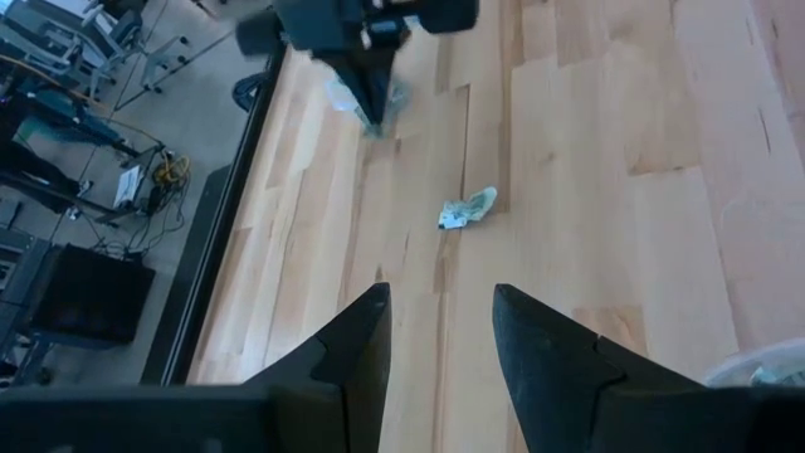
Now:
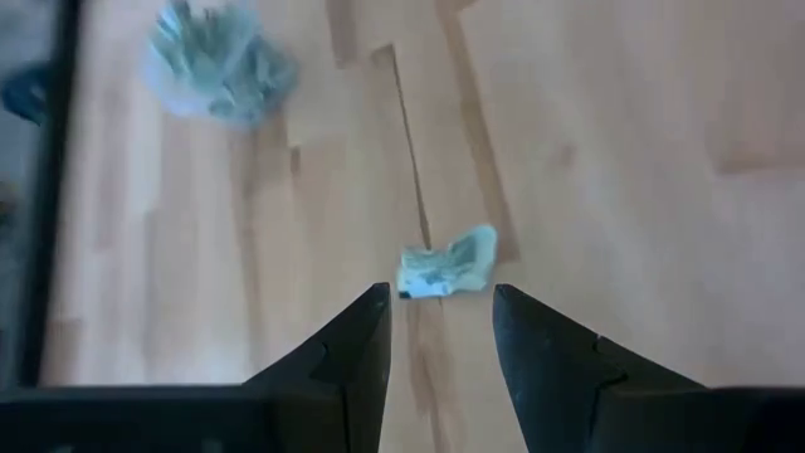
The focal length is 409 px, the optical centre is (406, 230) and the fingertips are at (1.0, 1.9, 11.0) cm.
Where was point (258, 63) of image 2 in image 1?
[389, 87]
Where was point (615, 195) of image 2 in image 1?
[570, 182]
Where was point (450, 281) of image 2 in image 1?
[467, 217]
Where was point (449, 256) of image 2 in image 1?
[469, 203]
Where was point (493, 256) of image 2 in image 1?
[492, 203]
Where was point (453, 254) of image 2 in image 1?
[471, 202]
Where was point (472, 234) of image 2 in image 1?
[484, 192]
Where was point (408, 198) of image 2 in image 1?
[456, 173]
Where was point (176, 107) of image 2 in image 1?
[336, 105]
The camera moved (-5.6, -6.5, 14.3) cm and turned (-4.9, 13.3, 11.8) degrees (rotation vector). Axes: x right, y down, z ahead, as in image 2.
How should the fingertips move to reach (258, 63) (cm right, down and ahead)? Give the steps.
In image 1: (389, 87)
Lens distortion: small
With the camera's turn undone = (389, 87) rotated by (4.9, -13.3, -11.8) degrees = (254, 56)
Shift in y = 56 − 63 = -7 px, too small to triangulate
Depth ≈ 27.0 cm
Right of the camera ≈ -9.9 cm
Down from the camera ≈ -11.1 cm
From the fingertips = (right, down, depth) − fingertips = (-9.9, -11.1, 27.0) − (1.0, 1.9, 11.0) = (-10.9, -13.0, 16.0) cm
Between the fingers? no
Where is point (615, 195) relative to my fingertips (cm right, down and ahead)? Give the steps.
In image 1: (570, 182)
Lens distortion: small
With the camera's turn undone = (570, 182) rotated by (4.9, -13.3, -11.8) degrees = (454, 128)
Shift in x = 454 − 615 = -161 px
Pixels from centre = 454 − 406 = 48 px
Depth = (focal length × move right − pixels from centre × move ahead) ÷ shift = (409 × (-5.6) − 48 × 14.3) ÷ (-161) = (-2290.4 − 686.4) ÷ (-161) = -2976.8 ÷ (-161) = 18.5 cm
Right of the camera = (x − centre x) × depth ÷ focal length = (615 − 406) × 18.5 ÷ 409 = 9.5 cm
Down from the camera = (y − centre y) × depth ÷ focal length = (195 − 230) × 18.5 ÷ 409 = -1.6 cm
From the fingertips = (right, down, depth) − fingertips = (9.5, -1.6, 18.5) − (1.0, 1.9, 11.0) = (8.5, -3.5, 7.5) cm
Between the fingers? no
